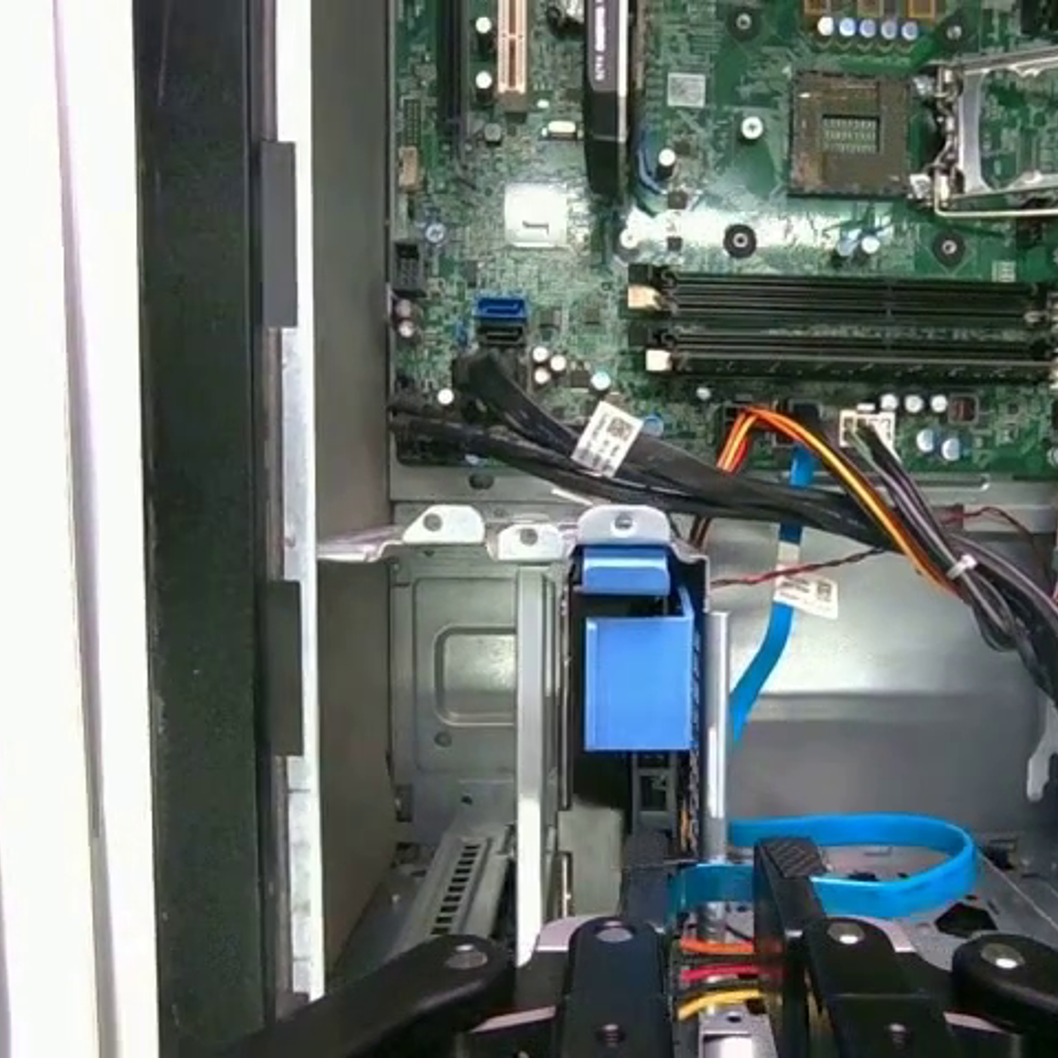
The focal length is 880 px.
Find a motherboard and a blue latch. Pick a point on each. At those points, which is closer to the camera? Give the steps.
Motherboard: at (660, 199), depth ≈ 30.6 cm
Blue latch: at (642, 660), depth ≈ 17.1 cm
Comparison: 17.1 < 30.6
Closer: blue latch
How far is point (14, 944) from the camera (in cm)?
32.5
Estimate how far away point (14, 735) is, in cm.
32.1
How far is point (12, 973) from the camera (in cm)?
32.6
